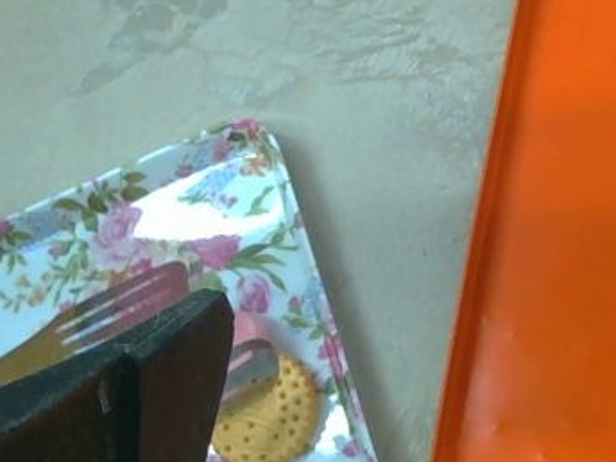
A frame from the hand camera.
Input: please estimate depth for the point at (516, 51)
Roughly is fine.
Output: 340 mm.
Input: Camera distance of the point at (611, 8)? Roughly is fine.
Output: 335 mm.
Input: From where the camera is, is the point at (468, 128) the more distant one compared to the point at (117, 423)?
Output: Yes.
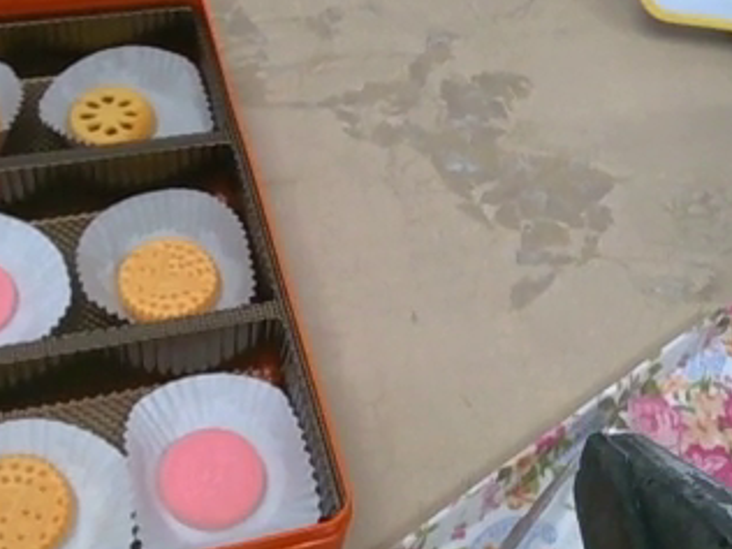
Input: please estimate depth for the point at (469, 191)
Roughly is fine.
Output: 550 mm.
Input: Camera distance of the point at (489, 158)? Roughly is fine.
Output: 567 mm.
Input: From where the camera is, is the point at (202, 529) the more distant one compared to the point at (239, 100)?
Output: No.
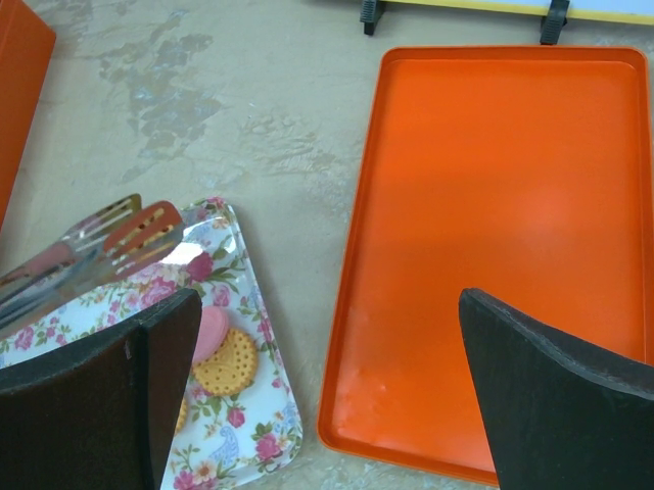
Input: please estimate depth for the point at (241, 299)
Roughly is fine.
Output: 340 mm.
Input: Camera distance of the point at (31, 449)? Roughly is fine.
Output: 67 mm.
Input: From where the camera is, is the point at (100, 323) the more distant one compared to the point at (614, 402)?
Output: Yes.
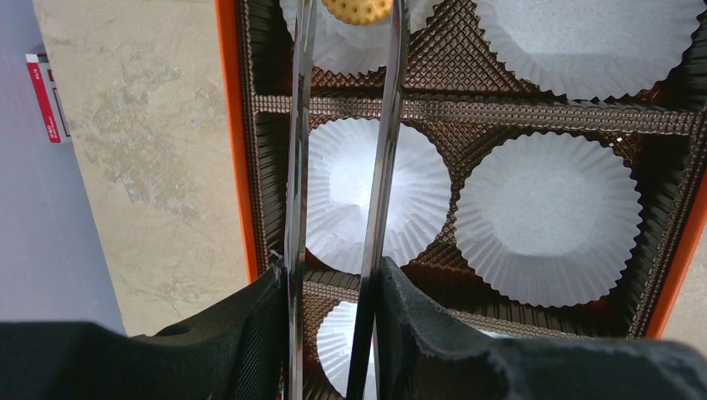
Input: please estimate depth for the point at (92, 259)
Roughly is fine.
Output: 365 mm.
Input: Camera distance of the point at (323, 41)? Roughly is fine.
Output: 183 mm.
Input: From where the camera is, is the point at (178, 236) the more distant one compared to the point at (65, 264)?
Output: No.
